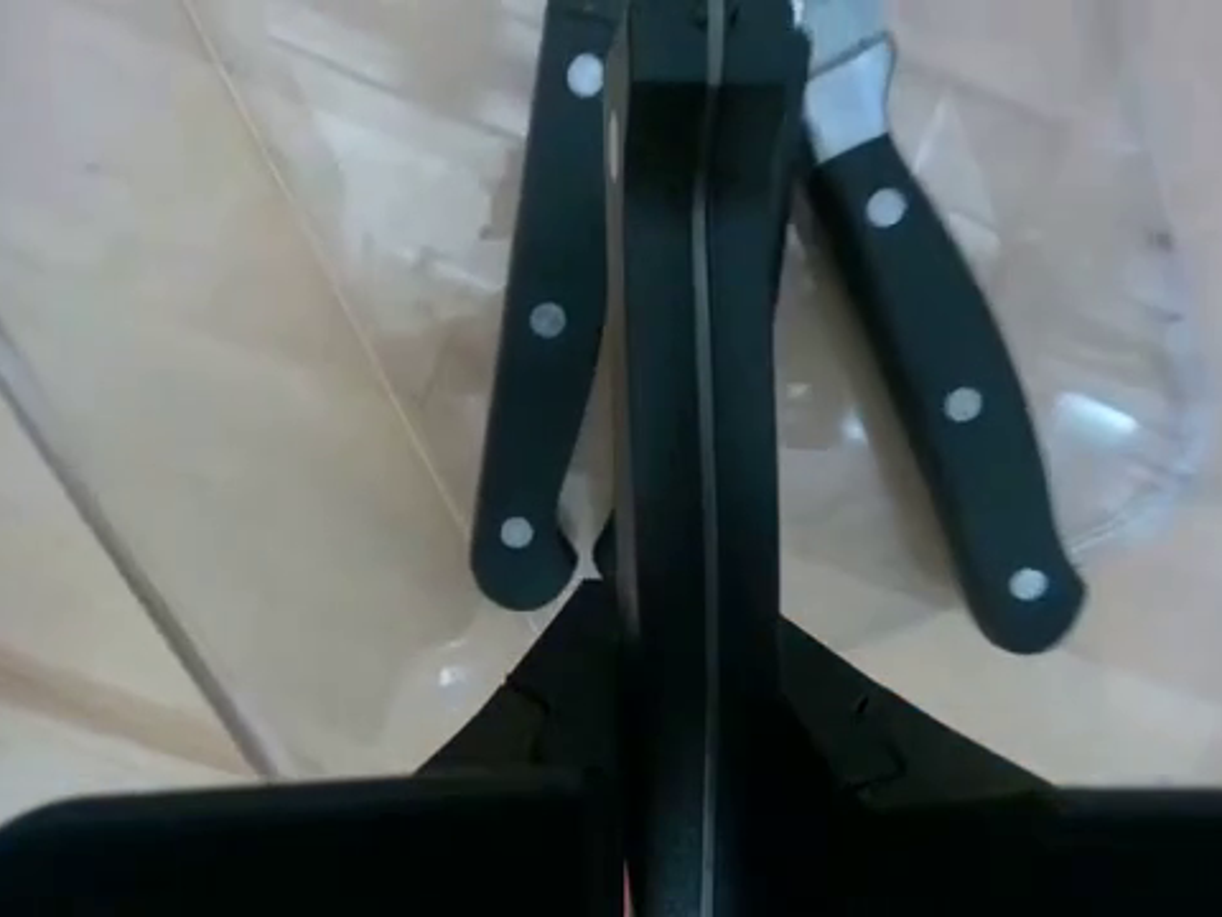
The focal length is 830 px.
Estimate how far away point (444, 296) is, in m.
0.158
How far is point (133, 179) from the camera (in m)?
0.152
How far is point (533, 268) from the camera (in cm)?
14.4
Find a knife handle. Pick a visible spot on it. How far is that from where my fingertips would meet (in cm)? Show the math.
Where the fingertips would meet: at (666, 611), depth ≈ 11.0 cm
Knife handle: at (907, 278), depth ≈ 14.1 cm
Ahead = object depth − fingertip depth = 14.1 − 11.0 = 3.1 cm
Right of the fingertips ≈ 4.5 cm
Down from the fingertips ≈ -5.1 cm
Straight-line distance = √(ahead² + right² + down²) = √(3.1² + 4.5² + (-5.1)²) = 7.5 cm
